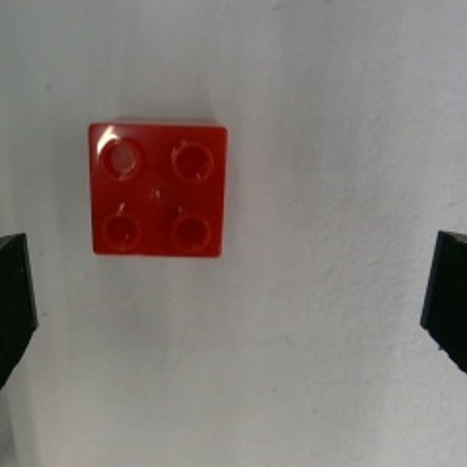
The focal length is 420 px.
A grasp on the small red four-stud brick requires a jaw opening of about 3.1 centimetres.
